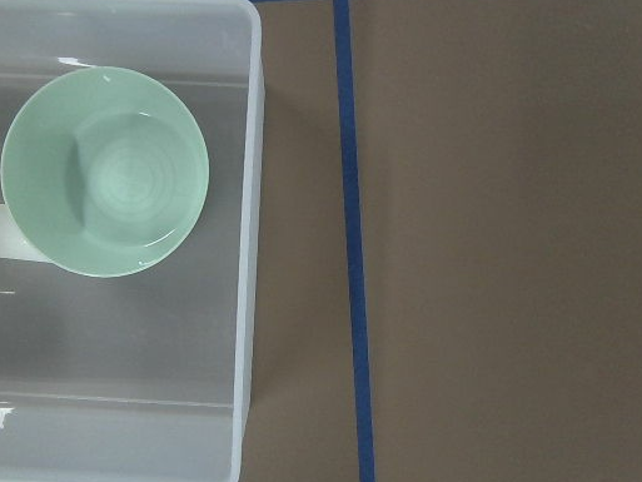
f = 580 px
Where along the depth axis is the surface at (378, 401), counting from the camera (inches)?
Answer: 14.6 inches
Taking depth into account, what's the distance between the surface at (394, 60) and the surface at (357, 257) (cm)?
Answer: 12.7 centimeters
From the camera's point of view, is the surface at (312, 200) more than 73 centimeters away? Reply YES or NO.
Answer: NO
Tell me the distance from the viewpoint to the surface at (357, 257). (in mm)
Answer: 372 millimeters
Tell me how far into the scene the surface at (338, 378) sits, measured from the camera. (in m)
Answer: 0.372 meters
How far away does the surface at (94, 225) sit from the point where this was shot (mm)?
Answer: 373 millimeters
